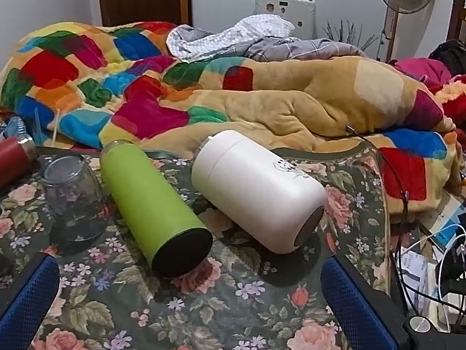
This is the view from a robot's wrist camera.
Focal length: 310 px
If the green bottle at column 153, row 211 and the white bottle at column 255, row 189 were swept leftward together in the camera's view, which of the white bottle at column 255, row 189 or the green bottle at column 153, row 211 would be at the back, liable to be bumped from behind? The white bottle.
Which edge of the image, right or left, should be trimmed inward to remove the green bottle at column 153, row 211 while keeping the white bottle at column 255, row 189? Left.
